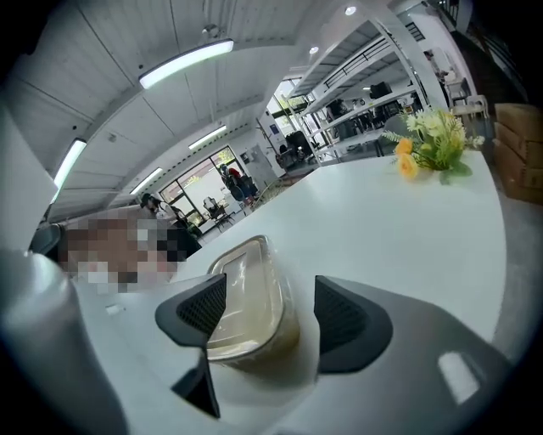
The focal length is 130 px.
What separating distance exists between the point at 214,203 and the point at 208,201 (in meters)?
0.227

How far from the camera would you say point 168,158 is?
3123 millimetres

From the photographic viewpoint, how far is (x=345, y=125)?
2.303m

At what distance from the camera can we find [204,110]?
2.402m

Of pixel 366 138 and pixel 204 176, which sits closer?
pixel 366 138

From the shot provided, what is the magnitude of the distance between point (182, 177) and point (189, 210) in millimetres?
1265

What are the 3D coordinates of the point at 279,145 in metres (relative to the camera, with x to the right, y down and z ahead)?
(0.387, -2.755, 4.746)

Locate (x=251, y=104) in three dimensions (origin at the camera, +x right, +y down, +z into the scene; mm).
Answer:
(-514, -3100, 2958)

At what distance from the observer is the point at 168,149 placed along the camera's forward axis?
2.661 meters

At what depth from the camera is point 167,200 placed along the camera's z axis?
164.02 inches

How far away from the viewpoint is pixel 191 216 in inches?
175.82

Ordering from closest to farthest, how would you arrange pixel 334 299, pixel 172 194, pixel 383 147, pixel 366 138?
pixel 334 299 → pixel 383 147 → pixel 366 138 → pixel 172 194

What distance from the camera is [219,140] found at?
4173 millimetres

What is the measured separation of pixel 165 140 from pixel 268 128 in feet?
11.922

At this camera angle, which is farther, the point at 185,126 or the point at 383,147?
the point at 185,126

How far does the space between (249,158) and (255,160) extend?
0.260 meters

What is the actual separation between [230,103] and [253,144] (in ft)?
6.053

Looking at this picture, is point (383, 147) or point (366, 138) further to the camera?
point (366, 138)

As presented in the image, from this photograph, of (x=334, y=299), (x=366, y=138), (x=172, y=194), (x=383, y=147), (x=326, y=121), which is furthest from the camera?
(x=172, y=194)

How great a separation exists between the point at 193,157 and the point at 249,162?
6.902ft

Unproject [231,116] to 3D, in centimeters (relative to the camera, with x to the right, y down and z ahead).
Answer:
(-117.3, -298.4, 327.2)

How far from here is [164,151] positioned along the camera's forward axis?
2.622 m

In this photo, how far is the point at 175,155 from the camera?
3236 mm
